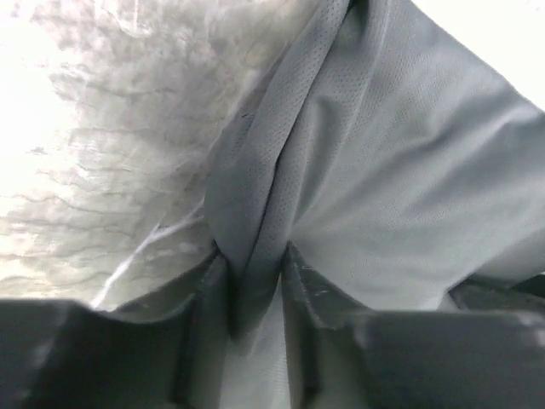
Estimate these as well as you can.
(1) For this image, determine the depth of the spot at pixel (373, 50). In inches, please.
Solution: The camera is 4.6 in from the spot at pixel (373, 50).
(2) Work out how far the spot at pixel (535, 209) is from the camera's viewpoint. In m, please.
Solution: The spot at pixel (535, 209) sits about 0.186 m away.
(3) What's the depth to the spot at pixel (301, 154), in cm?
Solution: It's roughly 12.2 cm from the lens.
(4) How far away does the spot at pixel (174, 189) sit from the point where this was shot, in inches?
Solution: About 5.1 in from the camera.
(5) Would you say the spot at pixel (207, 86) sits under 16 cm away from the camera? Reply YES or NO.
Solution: YES
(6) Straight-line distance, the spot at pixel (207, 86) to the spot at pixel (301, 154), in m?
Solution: That's roughly 0.041 m.
